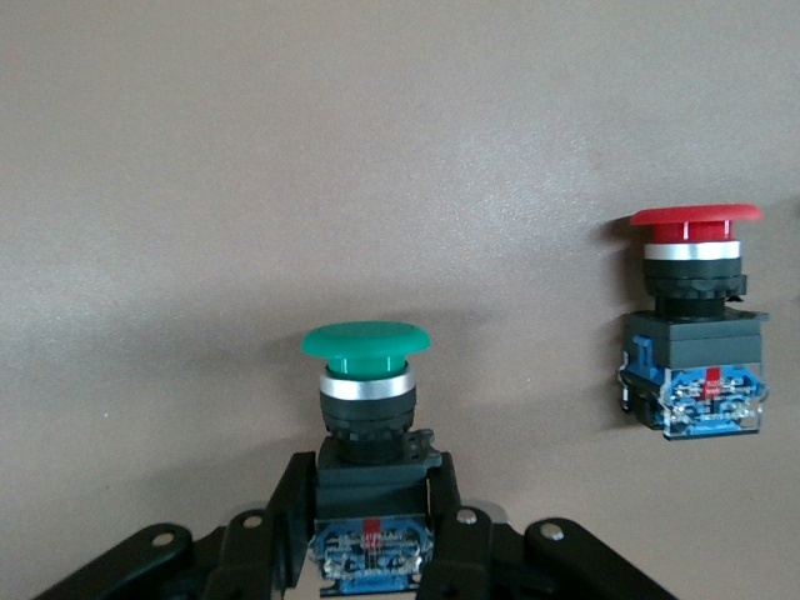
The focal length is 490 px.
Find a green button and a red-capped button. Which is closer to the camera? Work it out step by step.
Green button: at (365, 350), depth ≈ 13.6 cm
Red-capped button: at (676, 224), depth ≈ 15.8 cm
Depths: 13.6 < 15.8
Closer to the camera: green button
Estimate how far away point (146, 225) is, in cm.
17.5
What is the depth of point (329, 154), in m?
0.176
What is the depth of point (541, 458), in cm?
18.6
